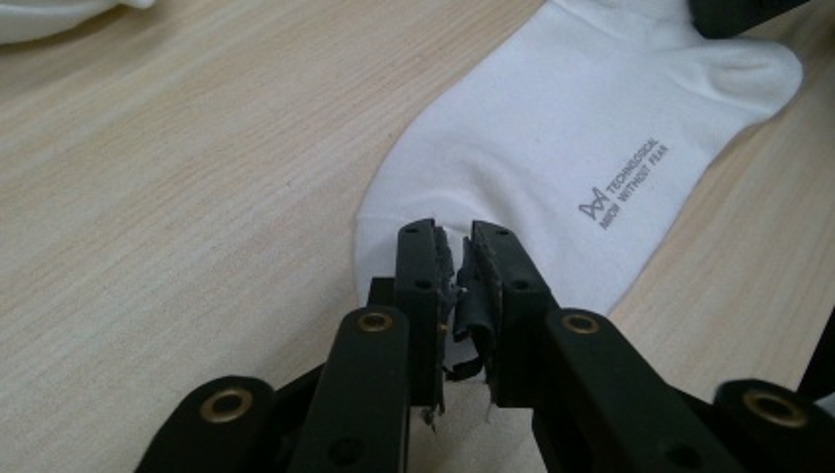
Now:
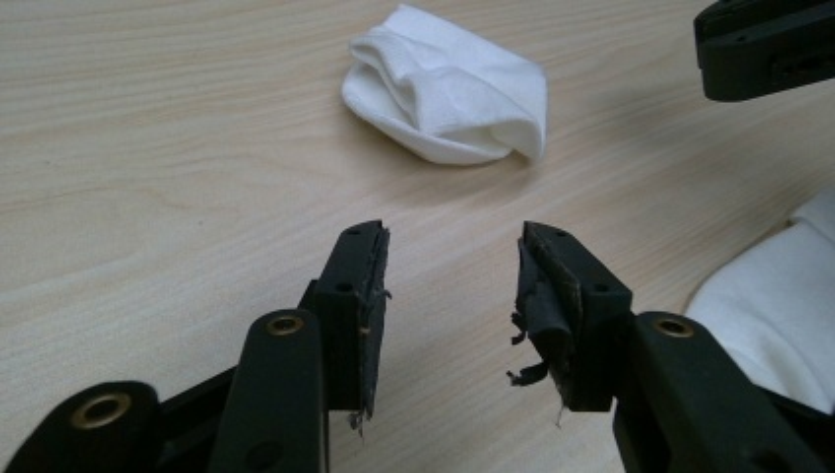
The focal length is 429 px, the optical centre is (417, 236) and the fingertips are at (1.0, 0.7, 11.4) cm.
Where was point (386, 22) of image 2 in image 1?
out of view
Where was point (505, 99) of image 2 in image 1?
out of view
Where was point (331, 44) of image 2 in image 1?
out of view
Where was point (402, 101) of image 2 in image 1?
out of view
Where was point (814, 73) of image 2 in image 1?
out of view
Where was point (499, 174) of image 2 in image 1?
[109, 42]
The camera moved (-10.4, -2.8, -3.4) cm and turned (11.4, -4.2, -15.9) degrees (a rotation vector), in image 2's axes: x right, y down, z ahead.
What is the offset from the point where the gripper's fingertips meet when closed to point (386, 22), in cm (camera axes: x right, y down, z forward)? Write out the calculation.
Same point in image 1: out of view, so can't triangulate
Depth by eye ≈ 19.7 cm
Right of the camera = (x - centre x) × depth / focal length = (386 - 417) × 19.7 / 429 = -1.4 cm
Down from the camera = (y - centre y) × depth / focal length = (22 - 236) × 19.7 / 429 = -9.8 cm
From the fingertips = (right, down, depth) - fingertips = (-1.4, -9.8, 19.7) - (1.0, 0.7, 11.4) = (-2.4, -10.5, 8.3) cm
Between the fingers? no
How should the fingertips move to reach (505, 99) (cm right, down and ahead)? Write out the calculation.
Same point in image 1: out of view, so can't triangulate
Depth by eye ≈ 16.6 cm
Right of the camera = (x - centre x) × depth / focal length = (505 - 417) × 16.6 / 429 = 3.4 cm
Down from the camera = (y - centre y) × depth / focal length = (99 - 236) × 16.6 / 429 = -5.3 cm
From the fingertips = (right, down, depth) - fingertips = (3.4, -5.3, 16.6) - (1.0, 0.7, 11.4) = (2.4, -6.0, 5.2) cm
Between the fingers? no
